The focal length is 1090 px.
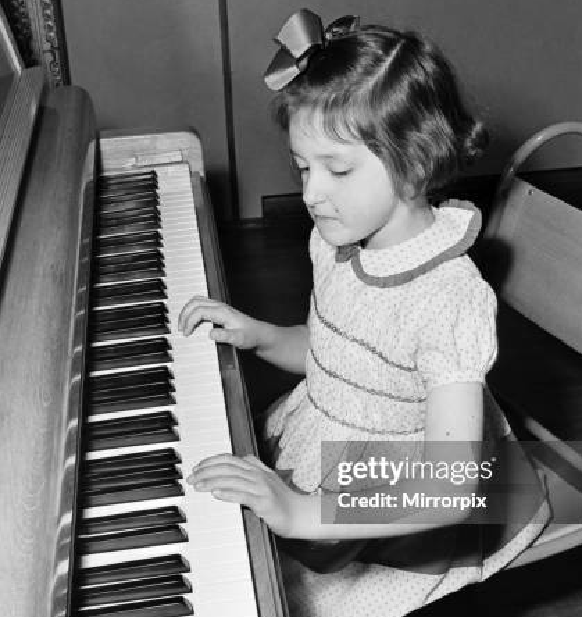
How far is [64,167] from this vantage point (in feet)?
5.69

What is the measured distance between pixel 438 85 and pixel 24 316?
626 millimetres

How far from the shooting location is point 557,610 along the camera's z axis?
2.34 meters

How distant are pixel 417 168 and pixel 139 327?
0.48 meters

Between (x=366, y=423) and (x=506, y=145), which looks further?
(x=506, y=145)

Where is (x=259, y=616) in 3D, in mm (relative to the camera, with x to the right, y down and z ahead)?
(-32, 306, 1071)

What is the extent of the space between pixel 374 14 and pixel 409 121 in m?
2.82

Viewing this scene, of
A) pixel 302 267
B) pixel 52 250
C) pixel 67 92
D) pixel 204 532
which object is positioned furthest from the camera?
pixel 302 267

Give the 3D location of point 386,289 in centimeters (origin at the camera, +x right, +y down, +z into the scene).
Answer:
(13, -3, 153)

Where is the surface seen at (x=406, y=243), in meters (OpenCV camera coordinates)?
(0.16, -0.09, 1.53)

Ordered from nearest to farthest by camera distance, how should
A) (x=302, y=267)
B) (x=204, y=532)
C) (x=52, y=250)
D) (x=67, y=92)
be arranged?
(x=204, y=532)
(x=52, y=250)
(x=67, y=92)
(x=302, y=267)

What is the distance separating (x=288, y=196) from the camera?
14.4 ft

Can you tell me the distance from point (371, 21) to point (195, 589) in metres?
3.30

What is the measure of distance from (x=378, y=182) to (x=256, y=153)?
292 centimetres

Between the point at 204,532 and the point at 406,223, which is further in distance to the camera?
the point at 406,223

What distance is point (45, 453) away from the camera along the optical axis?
1.04 meters

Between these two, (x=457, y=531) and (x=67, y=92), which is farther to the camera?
(x=67, y=92)

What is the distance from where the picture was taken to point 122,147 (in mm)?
2209

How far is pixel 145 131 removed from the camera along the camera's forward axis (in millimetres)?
2240

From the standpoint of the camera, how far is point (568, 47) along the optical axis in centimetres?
427

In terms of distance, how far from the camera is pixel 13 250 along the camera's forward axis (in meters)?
1.45

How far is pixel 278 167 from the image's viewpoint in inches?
171

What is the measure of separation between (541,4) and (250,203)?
4.43 ft
